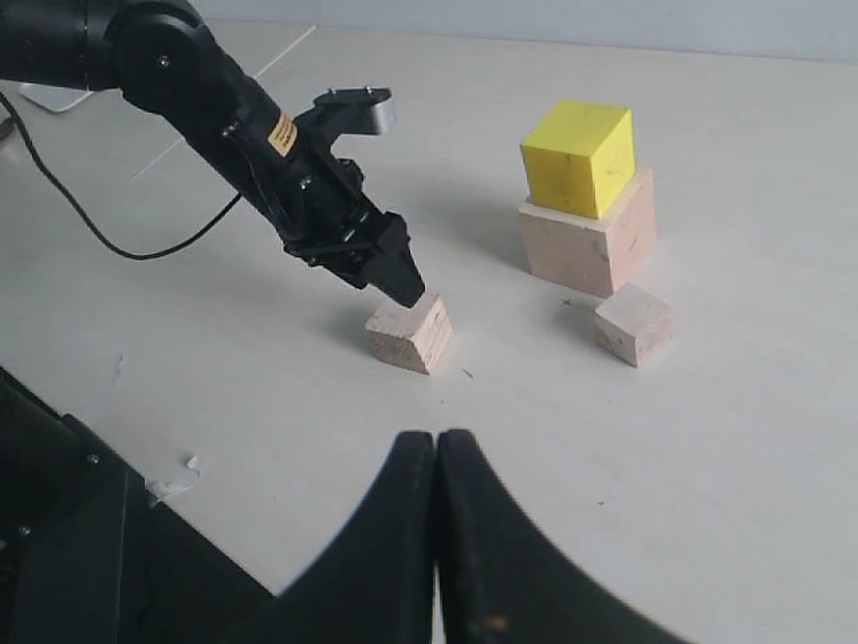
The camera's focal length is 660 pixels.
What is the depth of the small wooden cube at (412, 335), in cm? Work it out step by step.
Physical size ≈ 6.8 cm
Edges: (372, 341), (450, 330)
Apparent size = sqrt((450 - 372)^2 + (341 - 330)^2) = 79 px
Distance from the camera = focal length * physical size / apparent size = 660 * 6.8 / 79 = 56.8 cm
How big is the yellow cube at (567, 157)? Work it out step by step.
Physical size ≈ 9.3 cm
Edges: (522, 151), (636, 166)
Apparent size = sqrt((636 - 522)^2 + (166 - 151)^2) = 115 px
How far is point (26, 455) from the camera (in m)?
0.521
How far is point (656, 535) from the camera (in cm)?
42.1
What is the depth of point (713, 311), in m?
0.518
